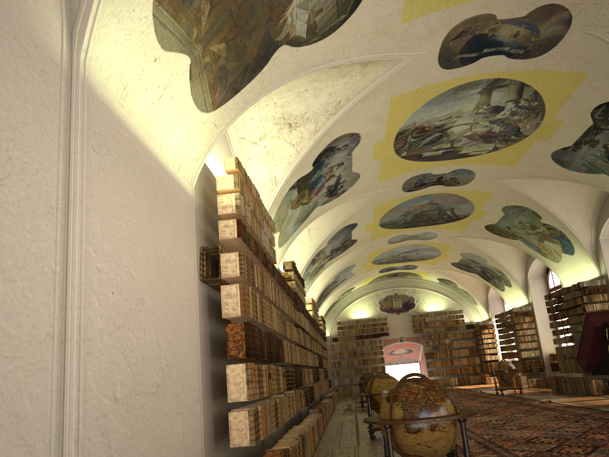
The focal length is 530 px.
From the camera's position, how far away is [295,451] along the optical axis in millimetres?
7628

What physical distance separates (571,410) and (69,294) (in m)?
13.7

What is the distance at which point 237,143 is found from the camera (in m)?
11.1

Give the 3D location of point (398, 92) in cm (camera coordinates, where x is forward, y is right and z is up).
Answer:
(1139, 204, 316)

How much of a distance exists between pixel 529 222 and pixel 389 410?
16.7 m

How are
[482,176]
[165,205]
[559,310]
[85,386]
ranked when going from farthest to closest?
1. [559,310]
2. [482,176]
3. [165,205]
4. [85,386]

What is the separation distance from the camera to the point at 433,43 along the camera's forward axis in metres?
9.97

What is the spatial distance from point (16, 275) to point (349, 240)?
19.2 m

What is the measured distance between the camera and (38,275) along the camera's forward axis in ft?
11.6

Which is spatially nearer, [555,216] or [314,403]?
[555,216]

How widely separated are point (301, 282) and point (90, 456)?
1441cm

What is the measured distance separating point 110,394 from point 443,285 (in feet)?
112

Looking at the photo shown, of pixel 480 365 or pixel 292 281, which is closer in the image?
pixel 292 281

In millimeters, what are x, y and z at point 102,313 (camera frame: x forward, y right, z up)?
(4198, -1608, -596)

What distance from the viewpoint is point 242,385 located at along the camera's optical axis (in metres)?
7.09

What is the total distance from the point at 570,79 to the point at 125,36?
33.4 ft

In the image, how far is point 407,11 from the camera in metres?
8.77

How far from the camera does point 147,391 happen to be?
195 inches

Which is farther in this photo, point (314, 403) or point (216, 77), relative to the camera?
point (314, 403)

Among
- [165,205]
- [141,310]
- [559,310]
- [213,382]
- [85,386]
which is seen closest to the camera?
[85,386]

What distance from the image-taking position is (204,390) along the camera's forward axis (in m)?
7.17

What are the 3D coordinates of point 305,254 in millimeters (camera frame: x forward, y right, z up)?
(19289, 33, -561)

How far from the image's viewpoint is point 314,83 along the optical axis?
10123 millimetres
